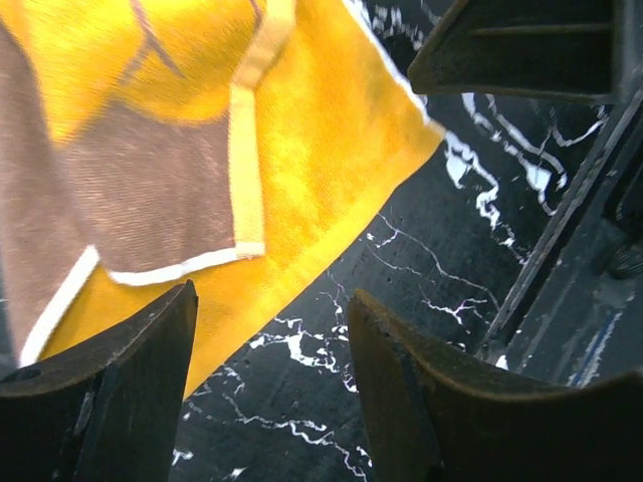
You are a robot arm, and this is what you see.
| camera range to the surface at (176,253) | 18.6 centimetres |
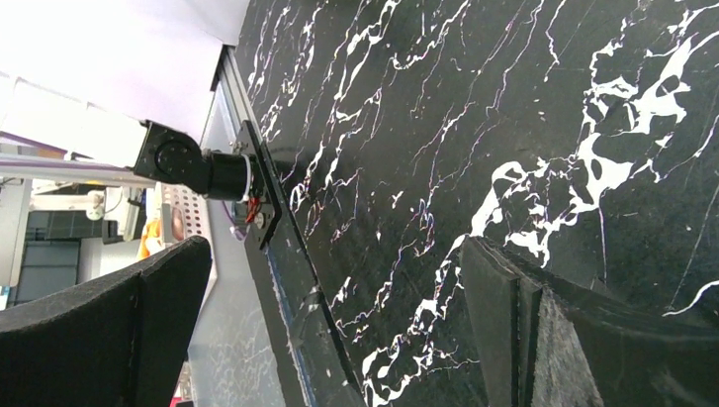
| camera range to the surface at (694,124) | 16.6 centimetres |
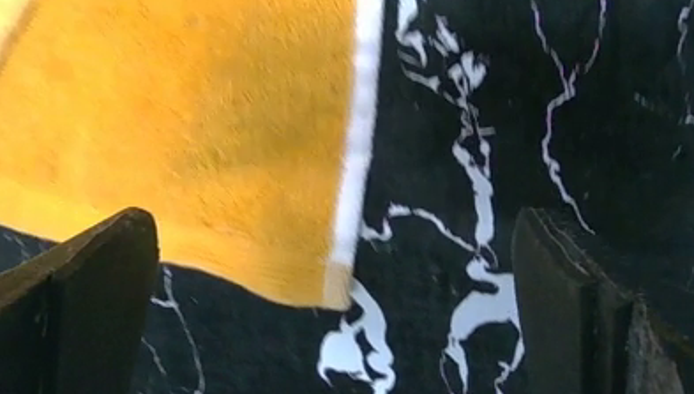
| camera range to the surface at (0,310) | 9.3 centimetres |
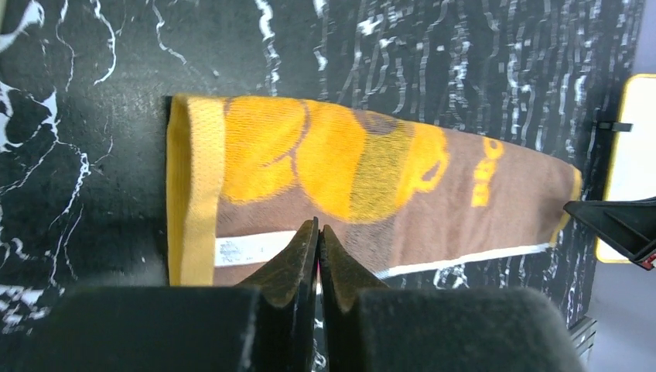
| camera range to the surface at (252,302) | 4.0 centimetres |
